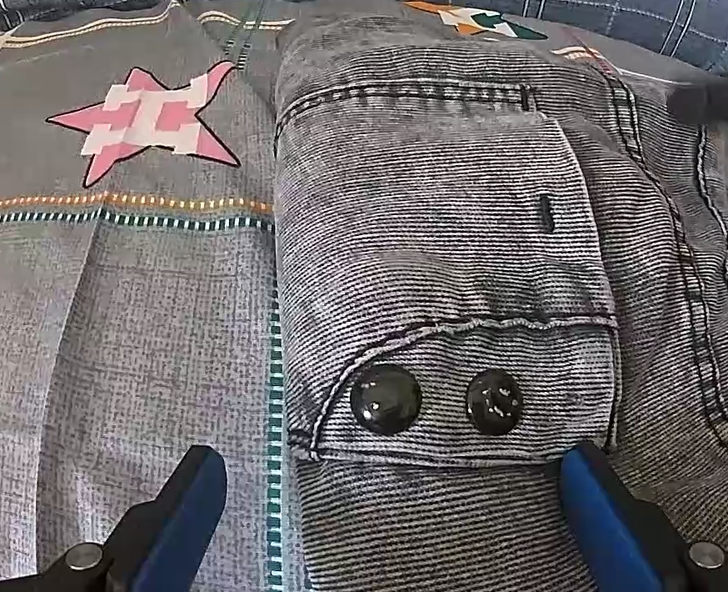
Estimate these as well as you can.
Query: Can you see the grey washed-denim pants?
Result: Yes.
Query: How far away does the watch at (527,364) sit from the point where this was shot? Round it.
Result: Not in the image.
